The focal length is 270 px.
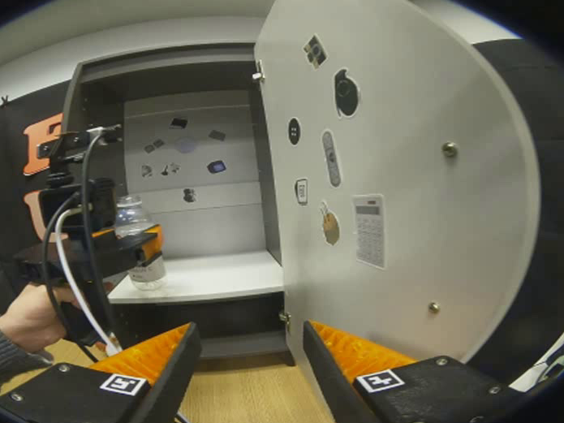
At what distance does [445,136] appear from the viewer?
0.106 metres

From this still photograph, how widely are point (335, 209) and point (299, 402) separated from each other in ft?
2.012

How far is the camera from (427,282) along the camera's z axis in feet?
0.423

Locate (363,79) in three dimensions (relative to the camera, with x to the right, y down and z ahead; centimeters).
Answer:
(6.2, -10.7, 15.7)

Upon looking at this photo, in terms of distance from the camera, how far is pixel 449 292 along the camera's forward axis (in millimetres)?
110

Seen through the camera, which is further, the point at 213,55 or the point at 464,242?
the point at 213,55

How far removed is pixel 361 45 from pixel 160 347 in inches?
9.79

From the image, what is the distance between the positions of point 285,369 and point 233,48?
3.146 ft

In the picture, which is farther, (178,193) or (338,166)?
(178,193)

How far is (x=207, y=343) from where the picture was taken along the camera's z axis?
25.38 inches

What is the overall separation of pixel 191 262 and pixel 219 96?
0.614 metres

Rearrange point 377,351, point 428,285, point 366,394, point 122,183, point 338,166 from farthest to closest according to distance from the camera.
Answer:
1. point 122,183
2. point 338,166
3. point 428,285
4. point 377,351
5. point 366,394

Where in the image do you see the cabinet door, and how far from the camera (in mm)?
[416, 196], 136 mm

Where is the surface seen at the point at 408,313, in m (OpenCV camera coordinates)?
(0.086, 0.073, 0.143)

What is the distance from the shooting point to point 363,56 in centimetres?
14.7

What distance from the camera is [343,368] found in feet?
0.294

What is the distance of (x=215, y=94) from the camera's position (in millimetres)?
754

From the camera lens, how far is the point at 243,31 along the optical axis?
1.185 meters

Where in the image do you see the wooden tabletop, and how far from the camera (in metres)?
(246, 416), 0.444 metres
